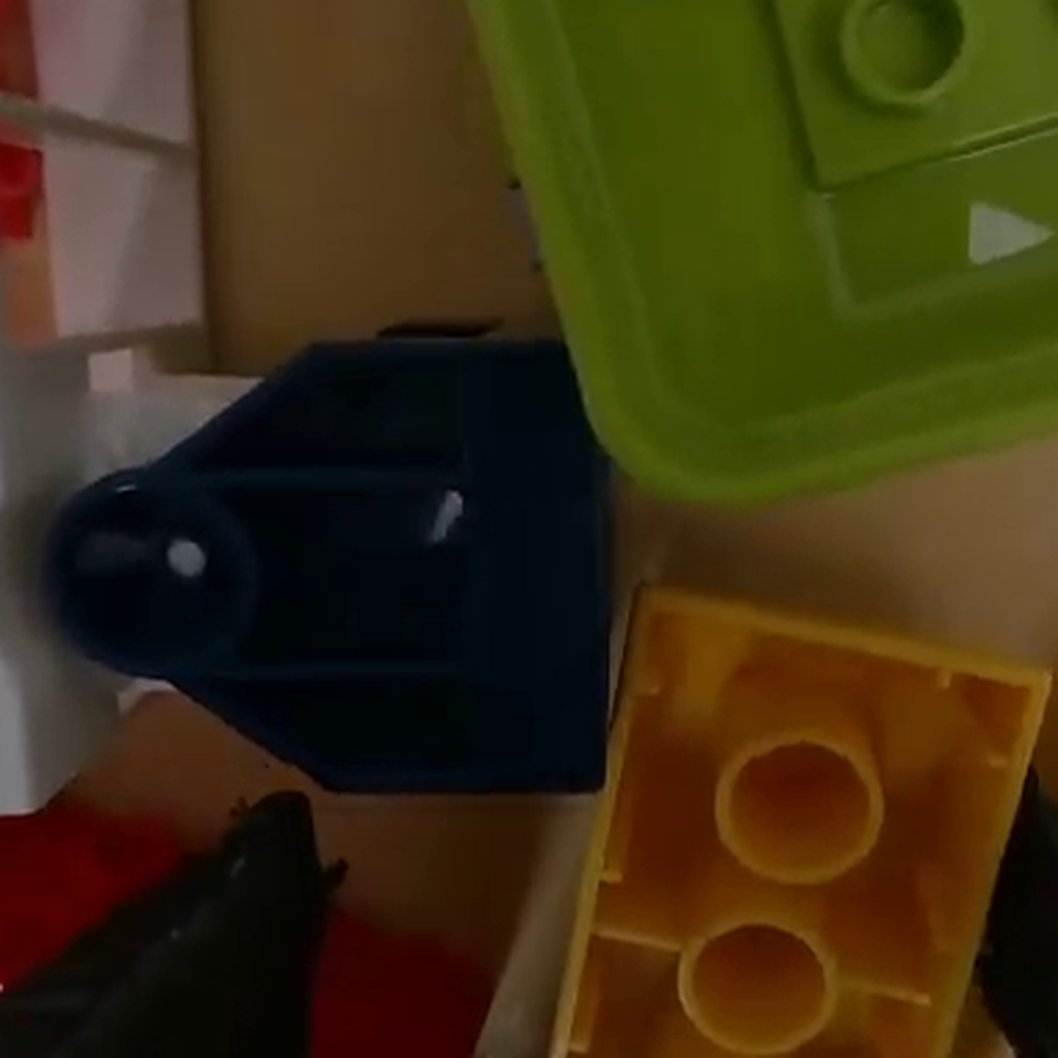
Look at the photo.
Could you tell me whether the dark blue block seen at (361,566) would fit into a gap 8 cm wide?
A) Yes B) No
A
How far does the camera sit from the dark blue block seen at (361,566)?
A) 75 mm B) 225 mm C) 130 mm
A
